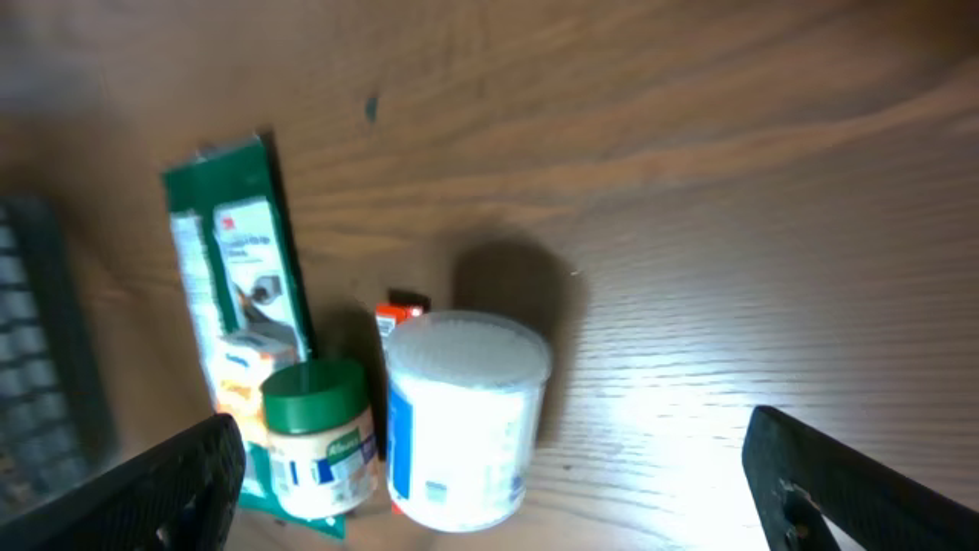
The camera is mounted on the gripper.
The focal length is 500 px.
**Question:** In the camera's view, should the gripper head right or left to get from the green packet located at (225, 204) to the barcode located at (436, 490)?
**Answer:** right

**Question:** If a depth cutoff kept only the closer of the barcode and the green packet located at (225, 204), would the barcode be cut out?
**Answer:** no

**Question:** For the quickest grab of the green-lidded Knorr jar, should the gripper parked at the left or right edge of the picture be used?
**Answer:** left

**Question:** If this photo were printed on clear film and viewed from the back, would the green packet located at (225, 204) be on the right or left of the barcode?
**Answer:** right

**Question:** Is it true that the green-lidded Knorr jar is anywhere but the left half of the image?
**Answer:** no

